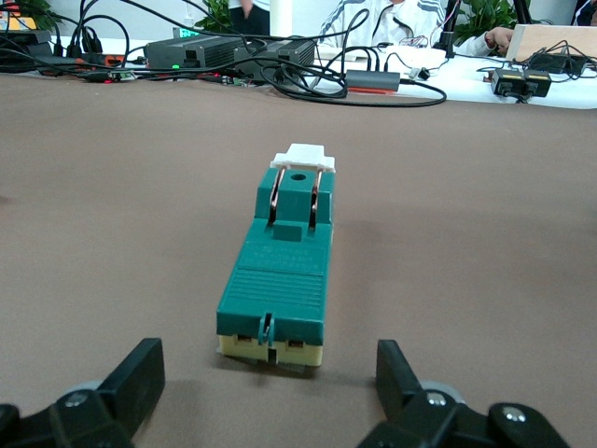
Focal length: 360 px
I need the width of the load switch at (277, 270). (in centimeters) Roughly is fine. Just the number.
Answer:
4
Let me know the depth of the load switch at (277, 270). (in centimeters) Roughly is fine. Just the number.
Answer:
16
